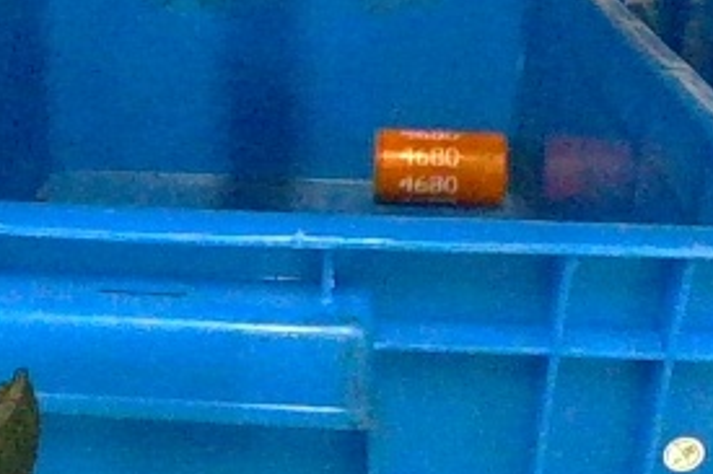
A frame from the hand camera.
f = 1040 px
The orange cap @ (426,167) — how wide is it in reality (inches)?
1.6

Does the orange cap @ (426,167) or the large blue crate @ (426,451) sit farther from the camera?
orange cap

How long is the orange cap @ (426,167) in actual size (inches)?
3.0

